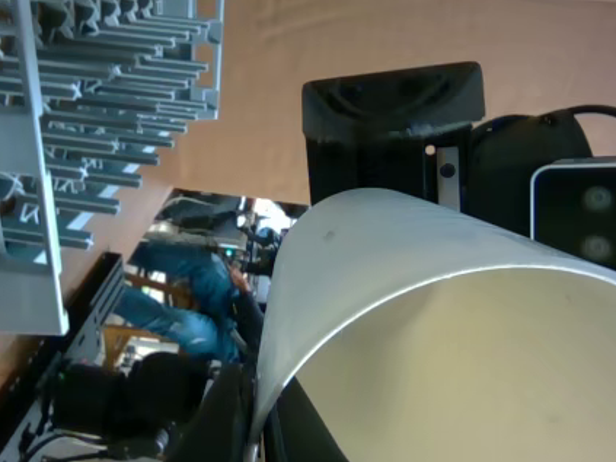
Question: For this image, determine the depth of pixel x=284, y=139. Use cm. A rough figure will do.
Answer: 87 cm

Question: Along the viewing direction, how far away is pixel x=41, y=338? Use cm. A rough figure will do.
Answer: 44 cm

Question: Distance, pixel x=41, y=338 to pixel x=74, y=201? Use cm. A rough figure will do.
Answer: 17 cm

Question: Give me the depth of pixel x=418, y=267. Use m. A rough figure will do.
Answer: 0.08 m

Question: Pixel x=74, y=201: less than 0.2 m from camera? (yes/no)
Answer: no

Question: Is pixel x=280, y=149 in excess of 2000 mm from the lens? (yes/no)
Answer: no

